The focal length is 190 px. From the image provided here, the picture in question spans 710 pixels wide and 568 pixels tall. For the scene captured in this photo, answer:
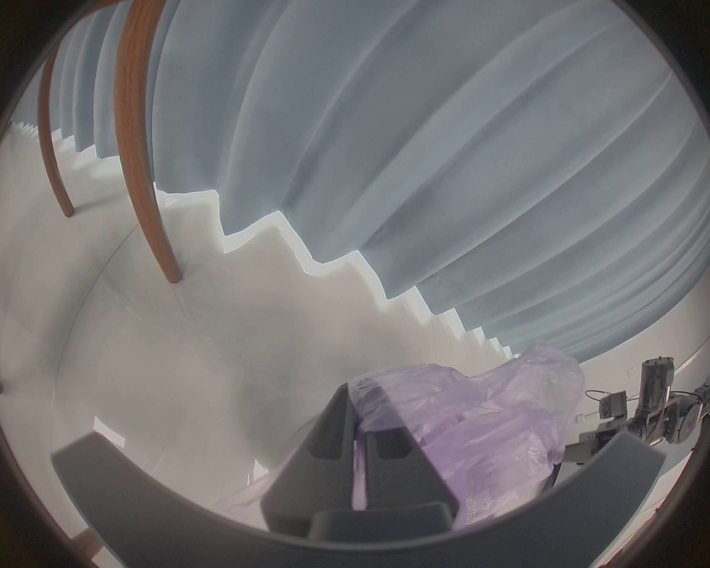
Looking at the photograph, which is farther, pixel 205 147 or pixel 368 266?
pixel 368 266

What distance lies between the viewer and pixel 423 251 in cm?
37.4

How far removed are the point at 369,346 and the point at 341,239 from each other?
231 mm

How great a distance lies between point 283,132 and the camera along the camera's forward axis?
209 millimetres

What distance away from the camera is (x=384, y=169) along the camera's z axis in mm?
235

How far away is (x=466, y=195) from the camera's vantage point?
275 mm

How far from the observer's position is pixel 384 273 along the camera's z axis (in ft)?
1.53

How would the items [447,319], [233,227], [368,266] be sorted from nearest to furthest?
1. [233,227]
2. [368,266]
3. [447,319]

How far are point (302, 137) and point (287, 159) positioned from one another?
45 millimetres

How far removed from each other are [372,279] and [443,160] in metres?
0.32

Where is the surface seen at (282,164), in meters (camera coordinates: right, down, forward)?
(-0.120, -0.199, 0.274)

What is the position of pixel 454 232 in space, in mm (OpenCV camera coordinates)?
(178, -94, 316)

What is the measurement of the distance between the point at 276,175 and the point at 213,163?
0.14 meters

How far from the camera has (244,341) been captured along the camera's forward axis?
0.28 metres

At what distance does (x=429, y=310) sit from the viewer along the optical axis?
21.58 inches

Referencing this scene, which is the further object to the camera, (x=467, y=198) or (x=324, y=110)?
(x=467, y=198)

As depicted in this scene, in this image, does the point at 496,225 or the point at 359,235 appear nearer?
the point at 496,225

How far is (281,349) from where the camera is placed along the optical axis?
308 millimetres

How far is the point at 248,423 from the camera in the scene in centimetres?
22.6

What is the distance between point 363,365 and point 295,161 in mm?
412

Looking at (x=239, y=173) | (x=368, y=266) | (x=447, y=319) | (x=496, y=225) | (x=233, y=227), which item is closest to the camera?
(x=239, y=173)

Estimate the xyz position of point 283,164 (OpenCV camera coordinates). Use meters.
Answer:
(-0.118, -0.201, 0.276)

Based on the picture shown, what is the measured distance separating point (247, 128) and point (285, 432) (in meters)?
0.42
